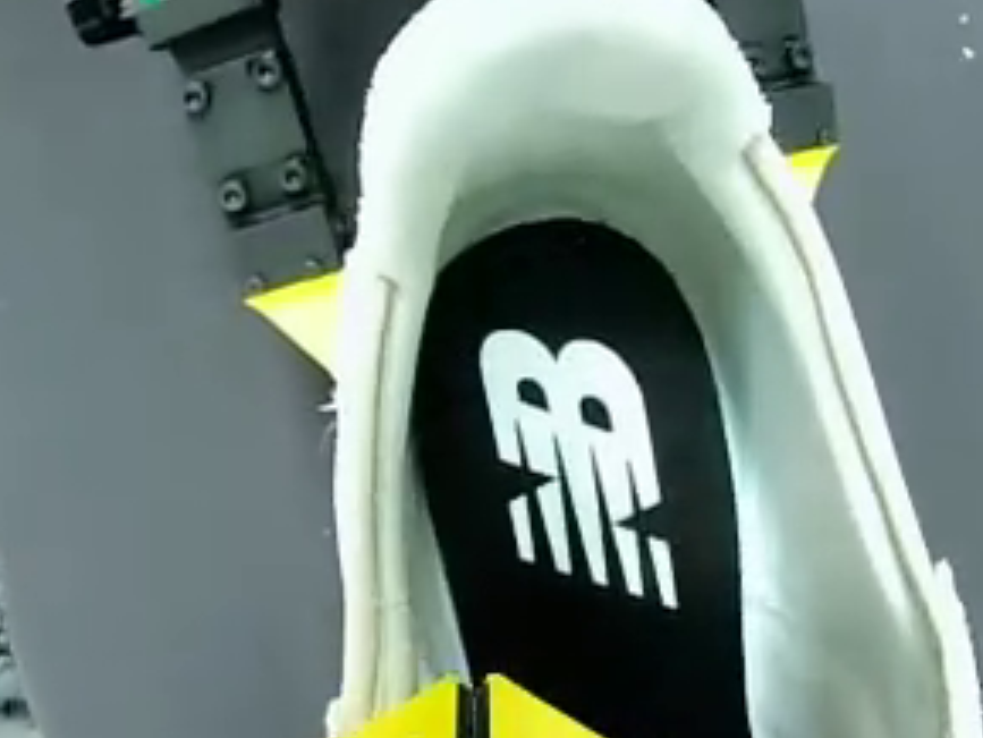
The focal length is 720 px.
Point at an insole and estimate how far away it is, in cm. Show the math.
Location: (566, 413)
Edge pixels: (466, 660), (740, 592)
Size in the image = sqrt((740 - 466)**2 + (660 - 592)**2) = 282 px
Actual size ~ 5.7 cm
Distance from the camera = focal length * actual size / size in the image = 720 * 5.7 / 282 = 14.6 cm
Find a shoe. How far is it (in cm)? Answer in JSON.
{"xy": [620, 481], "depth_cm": 13.6}
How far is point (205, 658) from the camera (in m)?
0.182
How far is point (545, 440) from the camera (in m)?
0.136
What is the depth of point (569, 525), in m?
0.137
